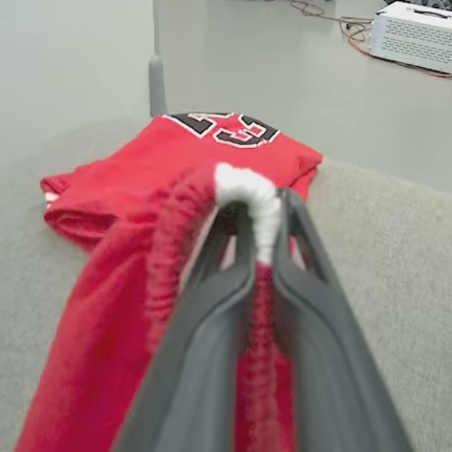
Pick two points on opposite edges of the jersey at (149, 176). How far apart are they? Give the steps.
True size ≈ 23.0 cm
Edges: (48, 201), (297, 141)
Apparent size = √((297 − 48)² + (201 − 141)²) = 256 px
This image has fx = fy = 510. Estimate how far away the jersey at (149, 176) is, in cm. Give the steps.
Depth = focal length × true size / apparent size = 510 × 23.0 / 256 = 45.8 cm
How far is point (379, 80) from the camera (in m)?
1.754
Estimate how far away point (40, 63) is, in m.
0.829
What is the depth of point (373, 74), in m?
1.782
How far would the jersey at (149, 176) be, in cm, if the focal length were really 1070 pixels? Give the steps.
Depth = focal length × true size / apparent size = 1070 × 23.0 / 256 = 96.1 cm
